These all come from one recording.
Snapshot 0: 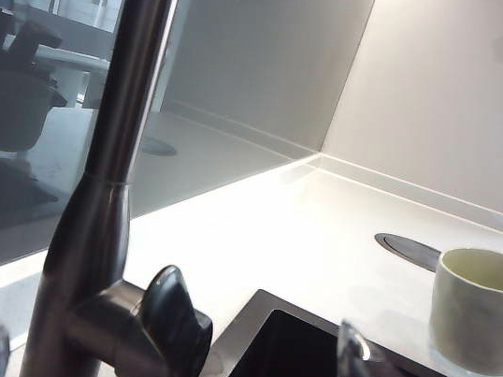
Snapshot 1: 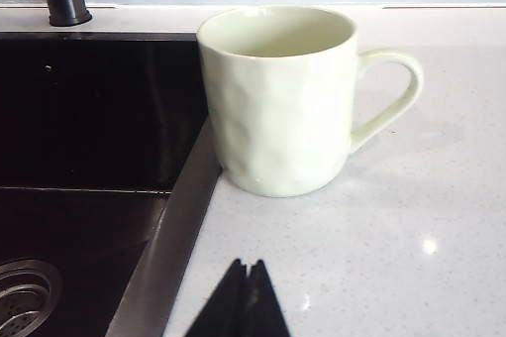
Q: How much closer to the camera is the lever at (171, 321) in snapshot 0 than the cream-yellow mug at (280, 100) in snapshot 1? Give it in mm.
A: 75 millimeters
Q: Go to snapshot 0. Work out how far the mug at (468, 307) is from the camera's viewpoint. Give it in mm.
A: 391 millimeters
